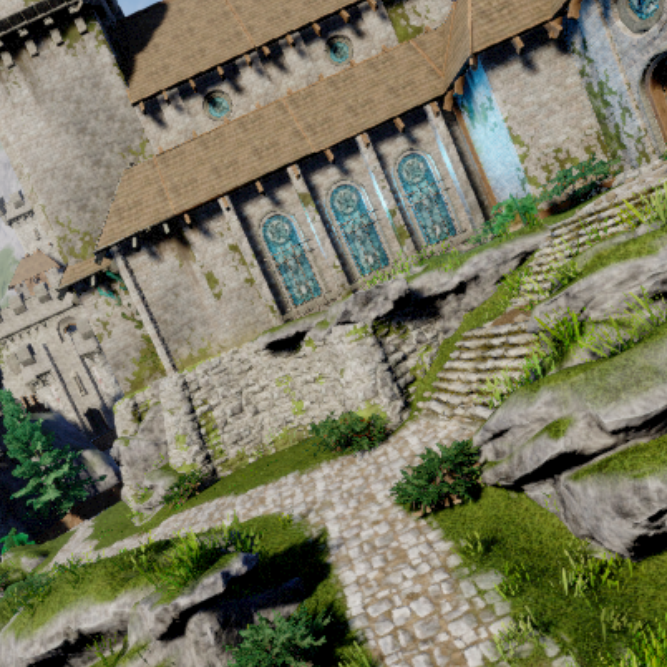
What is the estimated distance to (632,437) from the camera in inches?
298

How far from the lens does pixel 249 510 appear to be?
14319mm

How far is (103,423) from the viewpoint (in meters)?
58.5

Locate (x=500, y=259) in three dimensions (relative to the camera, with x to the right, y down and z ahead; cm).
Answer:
(520, -226, 1753)

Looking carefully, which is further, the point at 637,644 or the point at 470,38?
the point at 470,38

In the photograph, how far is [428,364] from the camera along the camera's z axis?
680 inches

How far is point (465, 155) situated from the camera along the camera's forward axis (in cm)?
2263

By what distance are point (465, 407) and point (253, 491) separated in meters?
6.77

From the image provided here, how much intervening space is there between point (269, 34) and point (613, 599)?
82.3ft

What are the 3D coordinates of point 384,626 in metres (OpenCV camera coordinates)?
(0.74, 4.42, 7.73)

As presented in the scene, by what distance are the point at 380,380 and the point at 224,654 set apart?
31.9ft

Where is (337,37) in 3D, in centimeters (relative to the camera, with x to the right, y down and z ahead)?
(6, -1330, 2530)

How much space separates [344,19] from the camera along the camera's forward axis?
24748 mm

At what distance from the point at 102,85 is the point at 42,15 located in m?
3.58

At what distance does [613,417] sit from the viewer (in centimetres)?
742

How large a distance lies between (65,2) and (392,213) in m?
17.1

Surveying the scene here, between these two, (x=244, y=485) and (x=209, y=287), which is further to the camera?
(x=209, y=287)

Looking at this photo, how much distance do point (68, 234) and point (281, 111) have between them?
1101cm

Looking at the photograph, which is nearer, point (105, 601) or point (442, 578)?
point (442, 578)

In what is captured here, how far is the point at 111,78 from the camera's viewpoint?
24.1 m

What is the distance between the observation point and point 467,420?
43.9 ft

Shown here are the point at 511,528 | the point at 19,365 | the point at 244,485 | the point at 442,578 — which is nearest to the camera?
the point at 442,578

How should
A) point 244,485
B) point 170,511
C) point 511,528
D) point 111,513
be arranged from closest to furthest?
point 511,528 → point 244,485 → point 170,511 → point 111,513
